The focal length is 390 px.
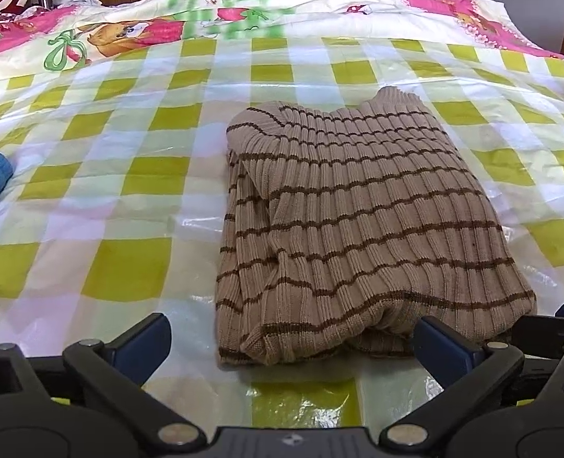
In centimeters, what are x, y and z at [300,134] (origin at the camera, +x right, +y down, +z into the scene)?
(1.4, -7.2, 29.5)

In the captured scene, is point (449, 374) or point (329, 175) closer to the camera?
point (449, 374)

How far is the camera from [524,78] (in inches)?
21.24

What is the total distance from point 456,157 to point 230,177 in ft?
0.600

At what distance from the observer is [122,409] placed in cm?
6.6

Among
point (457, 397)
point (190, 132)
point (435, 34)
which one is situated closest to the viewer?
point (457, 397)

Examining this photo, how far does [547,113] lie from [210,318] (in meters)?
0.515

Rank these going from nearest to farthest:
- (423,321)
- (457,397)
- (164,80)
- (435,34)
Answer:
1. (457,397)
2. (423,321)
3. (164,80)
4. (435,34)

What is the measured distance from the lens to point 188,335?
20.7 centimetres

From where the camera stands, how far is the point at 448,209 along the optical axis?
0.225m

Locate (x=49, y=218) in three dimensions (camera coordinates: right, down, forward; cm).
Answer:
(-19.3, -0.9, 28.2)

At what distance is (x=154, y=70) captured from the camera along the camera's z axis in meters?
0.518

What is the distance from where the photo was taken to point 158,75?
0.503 m

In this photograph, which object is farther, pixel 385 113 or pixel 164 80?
pixel 164 80

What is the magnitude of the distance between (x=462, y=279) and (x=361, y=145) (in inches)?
5.34

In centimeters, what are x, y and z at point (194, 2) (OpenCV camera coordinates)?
(-23.2, -59.0, 87.7)

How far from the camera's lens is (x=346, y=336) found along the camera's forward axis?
0.176 meters

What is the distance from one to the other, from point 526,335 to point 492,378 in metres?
0.093

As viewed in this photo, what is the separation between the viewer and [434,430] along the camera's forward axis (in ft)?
0.195

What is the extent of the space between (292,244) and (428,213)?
0.085 metres

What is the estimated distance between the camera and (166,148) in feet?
1.180

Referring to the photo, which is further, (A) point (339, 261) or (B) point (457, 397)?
(A) point (339, 261)

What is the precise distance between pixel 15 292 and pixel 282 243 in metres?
0.191
